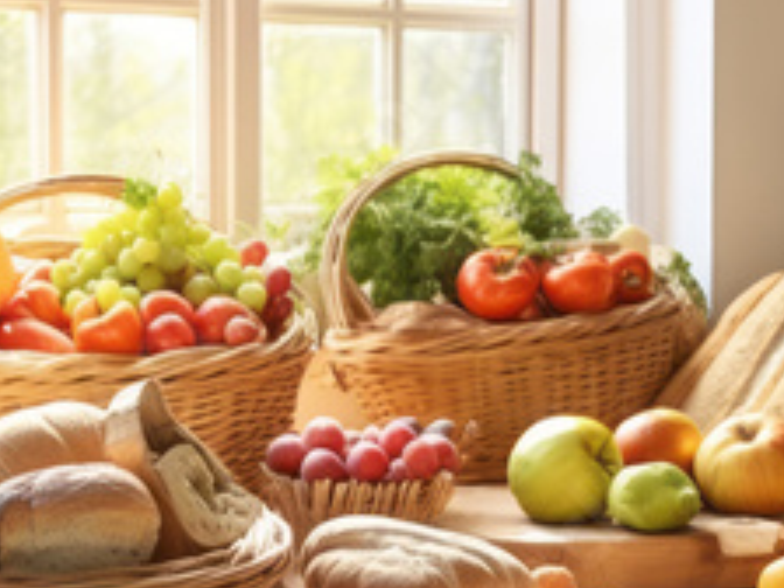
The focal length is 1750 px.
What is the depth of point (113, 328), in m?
1.681
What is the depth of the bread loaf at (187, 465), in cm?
131.4
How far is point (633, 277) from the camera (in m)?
2.014
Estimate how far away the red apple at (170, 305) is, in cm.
172.9
